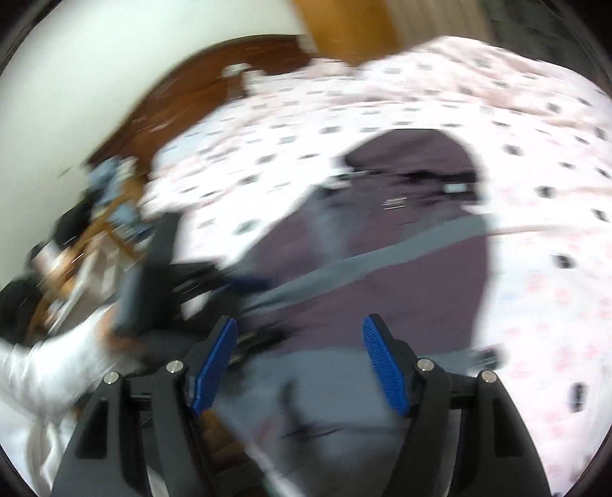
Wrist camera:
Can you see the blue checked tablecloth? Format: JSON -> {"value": false}
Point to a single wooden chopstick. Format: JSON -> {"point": null}
What's the distance to the jacket at (382, 291) from the camera position? Measure in centimetres. Format: JSON -> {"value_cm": 21.3}
